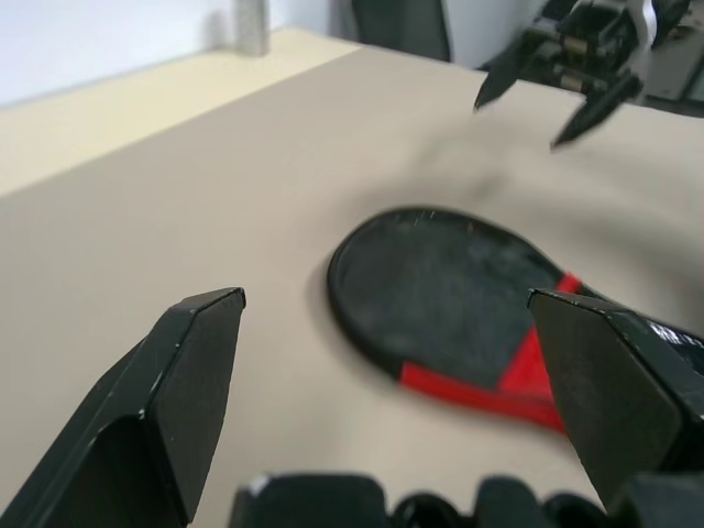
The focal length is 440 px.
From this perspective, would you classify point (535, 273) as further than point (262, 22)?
No

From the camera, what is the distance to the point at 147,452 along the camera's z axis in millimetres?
60

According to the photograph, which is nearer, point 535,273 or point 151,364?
point 151,364

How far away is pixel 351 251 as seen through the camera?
1.116 feet

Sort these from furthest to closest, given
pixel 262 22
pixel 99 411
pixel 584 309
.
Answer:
pixel 262 22
pixel 584 309
pixel 99 411

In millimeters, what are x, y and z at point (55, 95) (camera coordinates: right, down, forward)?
(-377, -218, 548)

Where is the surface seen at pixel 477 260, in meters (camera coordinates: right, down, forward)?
(0.101, -0.005, 0.349)

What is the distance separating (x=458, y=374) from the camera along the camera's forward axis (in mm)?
264

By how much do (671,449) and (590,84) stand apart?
1.129 ft

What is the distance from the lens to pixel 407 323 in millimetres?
293

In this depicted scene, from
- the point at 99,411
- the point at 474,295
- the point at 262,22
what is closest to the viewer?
the point at 99,411

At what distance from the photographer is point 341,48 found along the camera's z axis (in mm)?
759

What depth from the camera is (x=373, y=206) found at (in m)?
0.40

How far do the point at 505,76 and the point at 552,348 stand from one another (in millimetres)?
319

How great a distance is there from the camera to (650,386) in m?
0.06

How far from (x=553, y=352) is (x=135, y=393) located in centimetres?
8.0

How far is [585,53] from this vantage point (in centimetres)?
32.2

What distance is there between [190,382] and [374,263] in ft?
0.89

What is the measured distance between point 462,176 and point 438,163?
0.03 metres

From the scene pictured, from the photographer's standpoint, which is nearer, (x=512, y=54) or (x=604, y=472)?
(x=604, y=472)

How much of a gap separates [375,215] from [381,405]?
17.9 centimetres

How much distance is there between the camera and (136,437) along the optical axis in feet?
0.19

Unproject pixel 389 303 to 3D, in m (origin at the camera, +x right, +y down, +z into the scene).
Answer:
(0.027, 0.026, 0.306)
